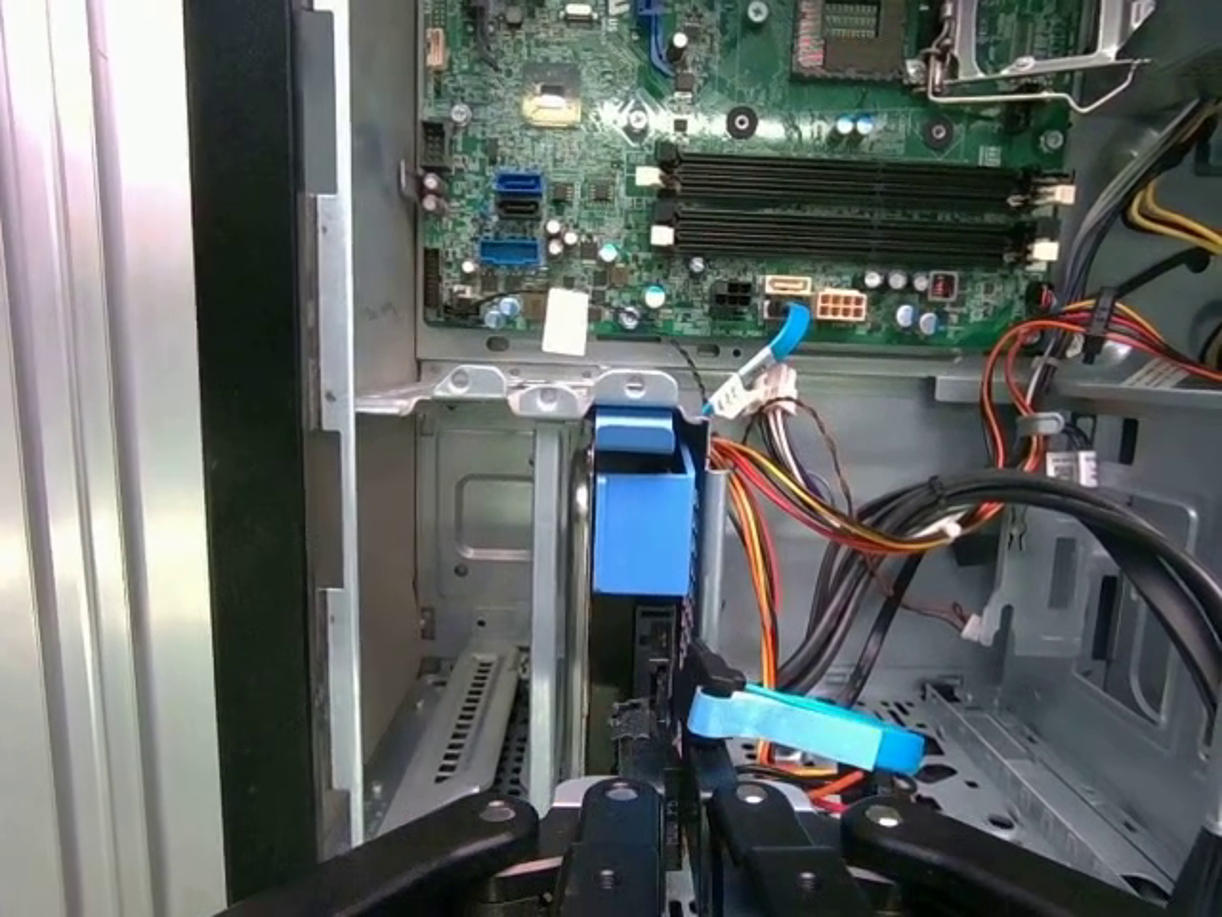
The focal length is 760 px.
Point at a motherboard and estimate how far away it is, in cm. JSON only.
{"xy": [697, 167], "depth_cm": 28.7}
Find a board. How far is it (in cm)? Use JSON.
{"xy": [600, 115], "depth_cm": 28.9}
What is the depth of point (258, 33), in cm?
13.3
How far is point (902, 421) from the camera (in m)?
0.321
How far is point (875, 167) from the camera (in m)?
0.289
